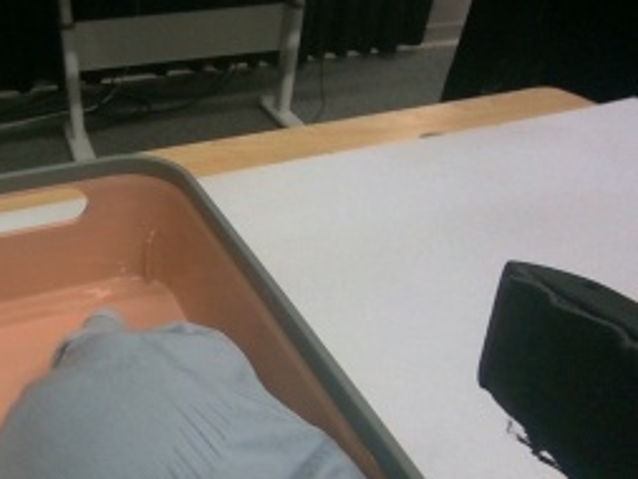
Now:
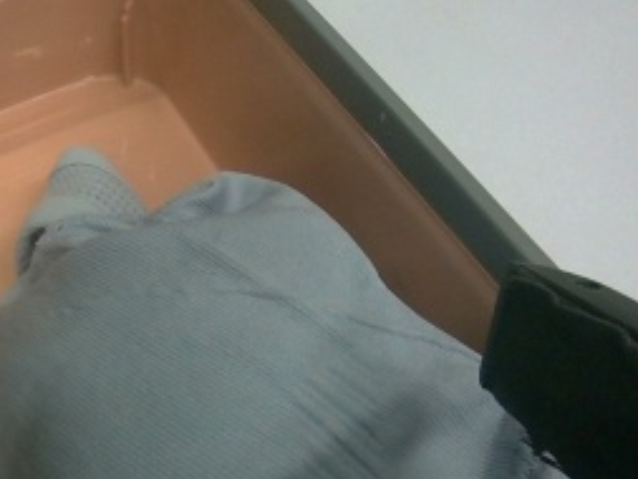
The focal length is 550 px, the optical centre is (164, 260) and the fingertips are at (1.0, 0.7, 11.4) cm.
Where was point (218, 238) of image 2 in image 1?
[164, 338]
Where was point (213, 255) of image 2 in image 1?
[158, 346]
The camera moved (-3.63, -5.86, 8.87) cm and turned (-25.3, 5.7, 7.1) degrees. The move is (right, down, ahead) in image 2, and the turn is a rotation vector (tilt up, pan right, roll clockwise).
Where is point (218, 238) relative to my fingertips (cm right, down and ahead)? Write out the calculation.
Match in image 1: (164, 338)
Lens distortion: small
Without the rotation = (164, 338) rotated by (25.3, -5.7, -7.1) degrees = (102, 93)
Parallax in y = 93 - 238 = -145 px
Pixels from centre = 93 - 260 = -167 px
Depth = (focal length * move down - pixels from centre * move ahead) / parallax = (550 * (-5.86) - (-167) * 8.87) / (-145) = (-3223 - (-1481.29)) / (-145) = -1741.71 / (-145) = 12.0 cm
Right of the camera = (x - centre x) * depth / focal length = (218 - 164) * 12.0 / 550 = 1.2 cm
Down from the camera = (y - centre y) * depth / focal length = (238 - 260) * 12.0 / 550 = -0.5 cm
Offset = (right, down, depth) - fingertips = (1.2, -0.5, 12.0) - (1.0, 0.7, 11.4) = (0.2, -1.2, 0.6) cm
Between the fingers? maybe
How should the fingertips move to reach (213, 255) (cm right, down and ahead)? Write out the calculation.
Match in image 1: (158, 346)
Lens distortion: small
Without the rotation = (158, 346) rotated by (25.3, -5.7, -7.1) degrees = (97, 102)
Parallax in y = 102 - 255 = -153 px
Pixels from centre = 102 - 260 = -158 px
Depth = (focal length * move down - pixels from centre * move ahead) / parallax = (550 * (-5.86) - (-158) * 8.87) / (-153) = (-3223 - (-1401.46)) / (-153) = -1821.54 / (-153) = 11.9 cm
Right of the camera = (x - centre x) * depth / focal length = (213 - 164) * 11.9 / 550 = 1.1 cm
Down from the camera = (y - centre y) * depth / focal length = (255 - 260) * 11.9 / 550 = -0.1 cm
Offset = (right, down, depth) - fingertips = (1.1, -0.1, 11.9) - (1.0, 0.7, 11.4) = (0.1, -0.8, 0.5) cm
Between the fingers? maybe
